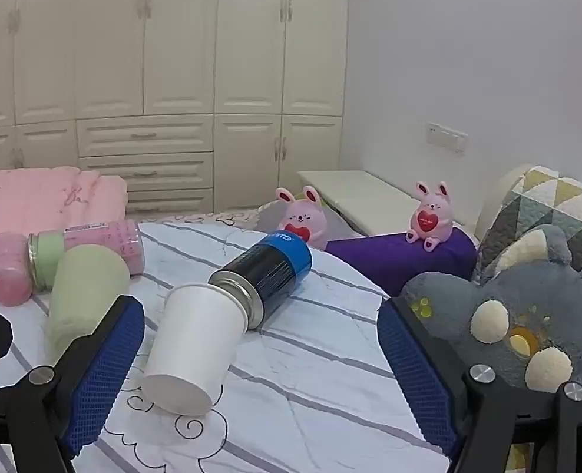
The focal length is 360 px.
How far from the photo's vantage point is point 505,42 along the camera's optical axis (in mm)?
940

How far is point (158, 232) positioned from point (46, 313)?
0.226 metres

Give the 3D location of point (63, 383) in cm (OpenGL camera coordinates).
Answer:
(-5.2, -3.6, -6.8)

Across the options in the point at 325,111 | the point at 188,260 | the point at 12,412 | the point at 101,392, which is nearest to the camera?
the point at 12,412

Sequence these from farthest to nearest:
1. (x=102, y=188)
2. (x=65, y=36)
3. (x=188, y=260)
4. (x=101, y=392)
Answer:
(x=65, y=36) > (x=102, y=188) > (x=188, y=260) > (x=101, y=392)

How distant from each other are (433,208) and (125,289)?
75.2cm

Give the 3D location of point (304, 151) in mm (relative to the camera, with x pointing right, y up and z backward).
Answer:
(84, 517, -2177)

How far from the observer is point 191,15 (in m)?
1.645

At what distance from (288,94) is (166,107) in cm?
70.5

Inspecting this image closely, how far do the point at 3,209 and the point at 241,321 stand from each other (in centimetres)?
108.5

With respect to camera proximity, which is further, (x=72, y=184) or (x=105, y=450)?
(x=72, y=184)

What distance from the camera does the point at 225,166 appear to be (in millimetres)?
2057

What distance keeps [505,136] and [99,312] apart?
1.233 meters

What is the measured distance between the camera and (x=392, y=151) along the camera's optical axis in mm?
1708

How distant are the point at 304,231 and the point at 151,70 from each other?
1509 mm

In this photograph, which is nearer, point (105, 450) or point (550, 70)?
point (105, 450)

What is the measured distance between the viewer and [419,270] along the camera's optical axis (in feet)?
2.708

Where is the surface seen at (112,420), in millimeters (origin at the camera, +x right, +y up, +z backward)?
(-126, -139, -219)

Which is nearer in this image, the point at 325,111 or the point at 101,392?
the point at 101,392

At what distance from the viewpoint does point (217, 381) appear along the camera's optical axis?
0.776 ft

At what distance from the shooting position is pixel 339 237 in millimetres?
1273

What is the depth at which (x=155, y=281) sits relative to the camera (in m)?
0.401

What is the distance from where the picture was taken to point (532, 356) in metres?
0.544
